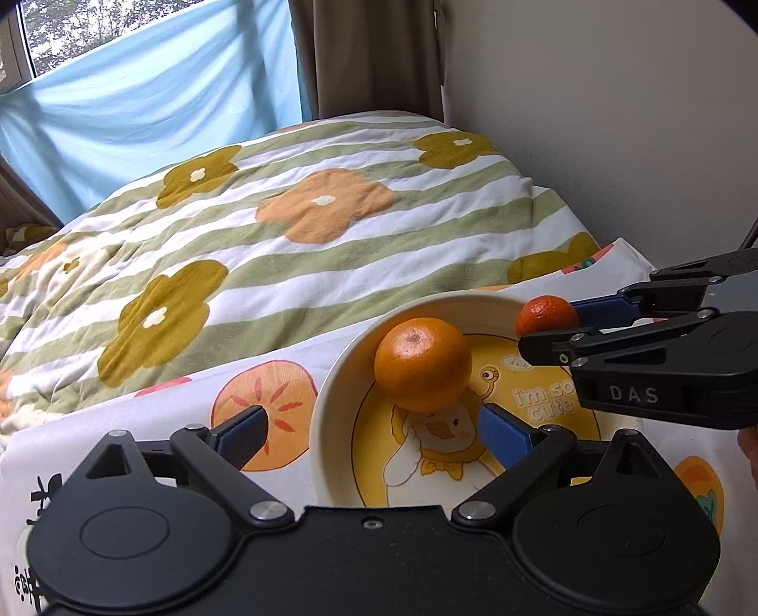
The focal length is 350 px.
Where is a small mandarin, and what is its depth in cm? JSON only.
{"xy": [422, 362], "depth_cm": 19.8}
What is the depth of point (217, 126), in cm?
113.9
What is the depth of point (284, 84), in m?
1.127
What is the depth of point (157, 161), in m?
1.119
